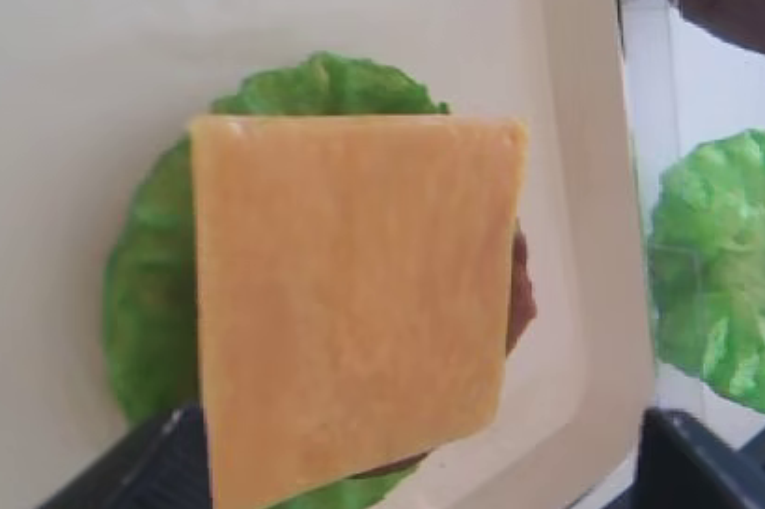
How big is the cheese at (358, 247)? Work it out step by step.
Actual size ≈ 8.4 cm
Edge pixels: (358, 118), (358, 472)
Size in pixels = 472 - 118 = 354 px
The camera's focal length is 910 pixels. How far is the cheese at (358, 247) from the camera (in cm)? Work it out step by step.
Distance from the camera = focal length * actual size / size in pixels = 910 * 8.4 / 354 = 21.6 cm
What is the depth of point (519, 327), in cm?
24.8
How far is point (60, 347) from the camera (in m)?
0.215
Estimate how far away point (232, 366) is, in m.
0.188
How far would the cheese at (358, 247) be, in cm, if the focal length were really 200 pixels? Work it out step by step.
Distance from the camera = focal length * actual size / size in pixels = 200 * 8.4 / 354 = 4.7 cm
